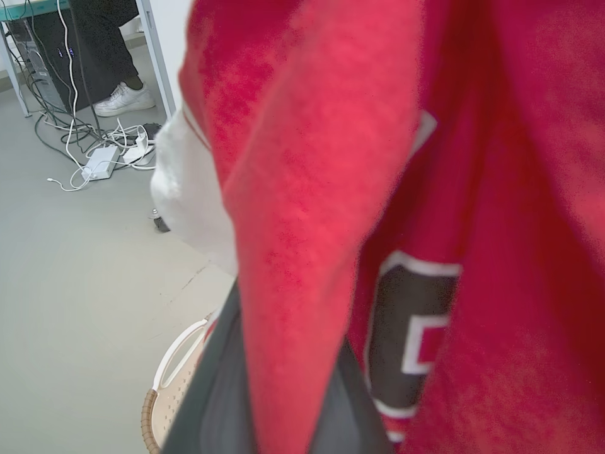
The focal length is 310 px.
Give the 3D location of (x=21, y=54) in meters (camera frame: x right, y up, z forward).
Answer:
(-1.406, 0.867, 1.371)

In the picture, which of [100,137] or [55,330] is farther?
[100,137]

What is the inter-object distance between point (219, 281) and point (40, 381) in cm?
39.7

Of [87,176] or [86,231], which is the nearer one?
[86,231]

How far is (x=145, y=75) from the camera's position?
165.0 centimetres

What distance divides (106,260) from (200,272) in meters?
0.27

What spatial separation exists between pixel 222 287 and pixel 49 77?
59.22 inches

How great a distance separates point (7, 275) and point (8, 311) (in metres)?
0.13

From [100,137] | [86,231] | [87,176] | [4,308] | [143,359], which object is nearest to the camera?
[143,359]

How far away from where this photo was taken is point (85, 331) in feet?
2.06

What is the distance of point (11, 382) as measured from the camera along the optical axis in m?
0.54

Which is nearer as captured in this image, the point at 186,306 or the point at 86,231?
the point at 186,306

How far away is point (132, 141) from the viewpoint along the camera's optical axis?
1.22m

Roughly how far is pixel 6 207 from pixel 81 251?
0.45 m

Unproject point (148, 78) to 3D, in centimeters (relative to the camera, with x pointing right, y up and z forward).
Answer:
(-87.5, 84.3, 165.7)

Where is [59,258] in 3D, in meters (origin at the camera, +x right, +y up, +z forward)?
(-0.667, -0.086, 0.784)

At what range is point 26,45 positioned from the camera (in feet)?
4.28

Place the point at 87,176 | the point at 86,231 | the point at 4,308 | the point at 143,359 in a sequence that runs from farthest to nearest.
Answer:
1. the point at 87,176
2. the point at 86,231
3. the point at 4,308
4. the point at 143,359

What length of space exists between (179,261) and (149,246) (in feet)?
0.38

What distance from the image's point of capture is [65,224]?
88.7cm

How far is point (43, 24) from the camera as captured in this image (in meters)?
1.24

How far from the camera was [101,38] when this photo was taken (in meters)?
1.37

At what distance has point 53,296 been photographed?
0.69 metres
